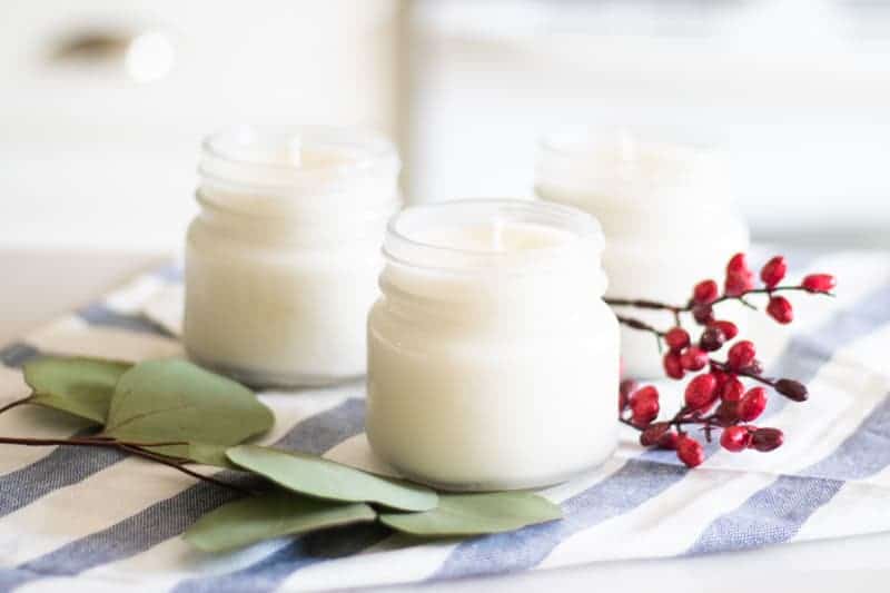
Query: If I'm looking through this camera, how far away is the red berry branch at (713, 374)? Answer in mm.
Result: ~523 millimeters
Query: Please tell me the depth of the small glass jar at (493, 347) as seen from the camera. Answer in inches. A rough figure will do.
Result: ~19 inches
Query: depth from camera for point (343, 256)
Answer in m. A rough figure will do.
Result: ~0.57 meters
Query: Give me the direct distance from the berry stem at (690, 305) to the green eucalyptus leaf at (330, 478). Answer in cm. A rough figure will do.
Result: ~13 centimeters
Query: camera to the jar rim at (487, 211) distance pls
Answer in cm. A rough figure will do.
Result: ~54 centimeters
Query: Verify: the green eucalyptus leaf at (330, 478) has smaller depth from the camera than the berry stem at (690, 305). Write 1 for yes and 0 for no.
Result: 1
